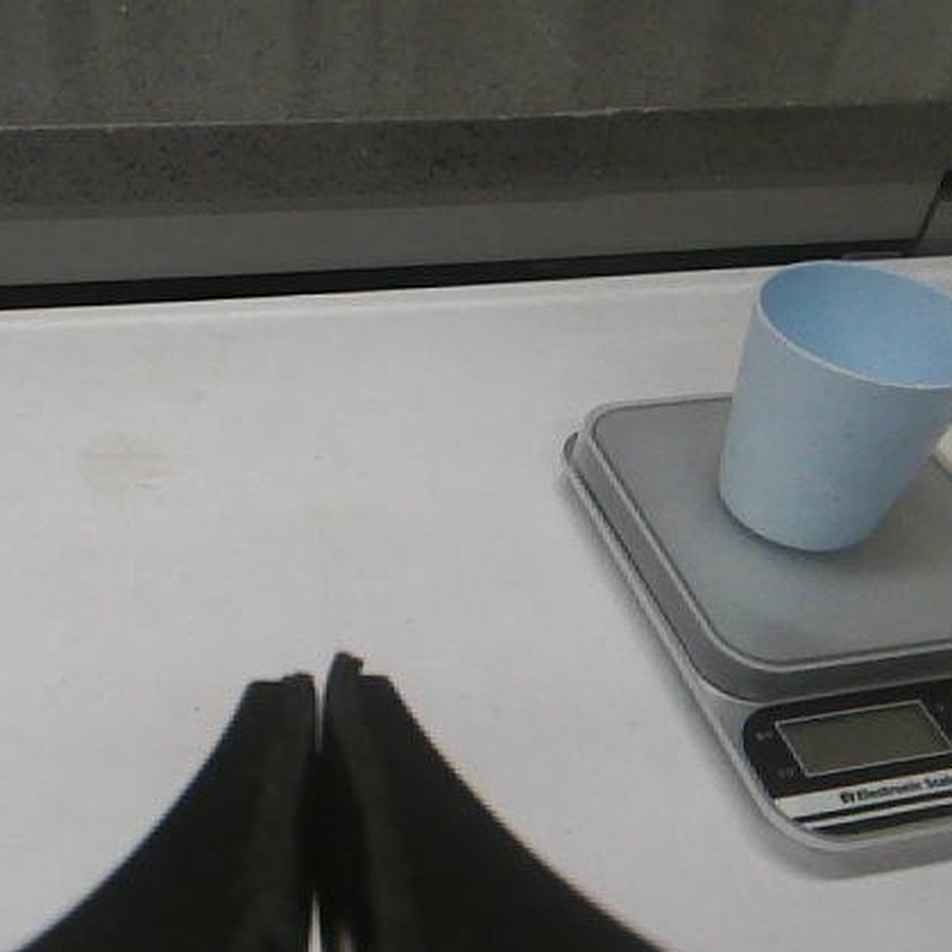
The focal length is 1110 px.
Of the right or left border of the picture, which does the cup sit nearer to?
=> Right
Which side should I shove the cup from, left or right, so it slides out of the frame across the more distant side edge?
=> Right
